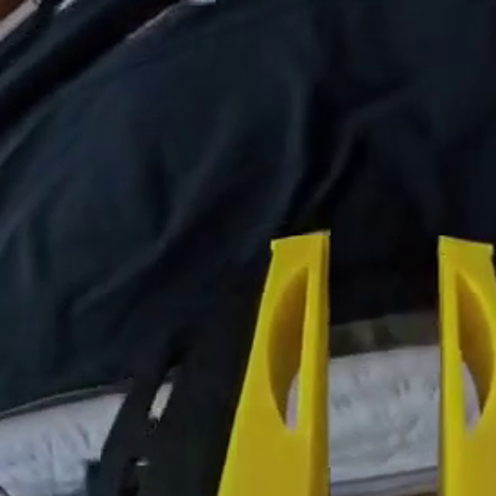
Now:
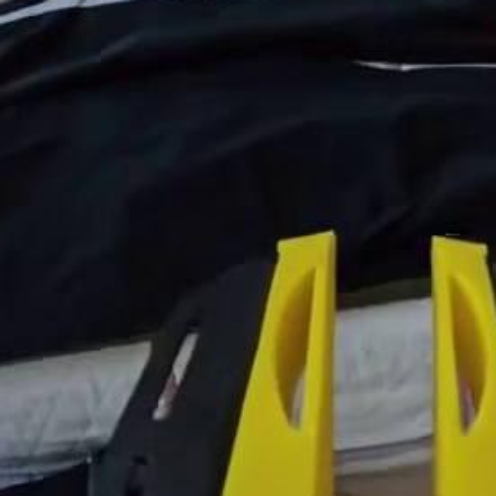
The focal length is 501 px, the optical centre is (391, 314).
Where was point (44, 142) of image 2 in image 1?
[19, 152]
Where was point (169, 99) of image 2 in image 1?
[131, 61]
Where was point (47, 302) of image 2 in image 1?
[19, 331]
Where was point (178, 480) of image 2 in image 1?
on the gripper
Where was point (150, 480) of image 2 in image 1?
on the gripper
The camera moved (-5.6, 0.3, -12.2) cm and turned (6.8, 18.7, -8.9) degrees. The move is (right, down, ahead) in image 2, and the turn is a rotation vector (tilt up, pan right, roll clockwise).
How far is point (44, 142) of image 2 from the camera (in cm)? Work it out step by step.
Match in image 1: (19, 152)
Lens distortion: too large to triangulate
Depth ≈ 33.2 cm
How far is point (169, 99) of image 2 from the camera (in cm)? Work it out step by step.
Match in image 1: (131, 61)
Lens distortion: too large to triangulate
Depth ≈ 35.9 cm
